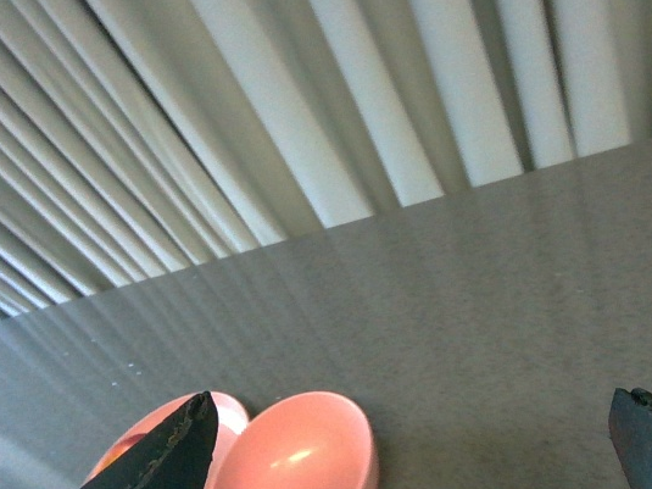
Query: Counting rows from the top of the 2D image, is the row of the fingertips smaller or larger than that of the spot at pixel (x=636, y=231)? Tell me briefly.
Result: The row number is larger for the fingertips.
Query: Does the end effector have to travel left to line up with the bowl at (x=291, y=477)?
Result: yes
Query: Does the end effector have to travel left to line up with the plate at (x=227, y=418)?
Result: yes
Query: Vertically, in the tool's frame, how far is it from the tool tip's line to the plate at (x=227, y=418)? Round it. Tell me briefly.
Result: Just 11 in down.
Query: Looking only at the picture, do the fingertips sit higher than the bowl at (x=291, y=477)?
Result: Yes.
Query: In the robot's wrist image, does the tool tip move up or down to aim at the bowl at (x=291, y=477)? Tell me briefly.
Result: It's down.
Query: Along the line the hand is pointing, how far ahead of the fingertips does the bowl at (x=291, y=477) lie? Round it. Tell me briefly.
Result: 8 in in the pointing direction.
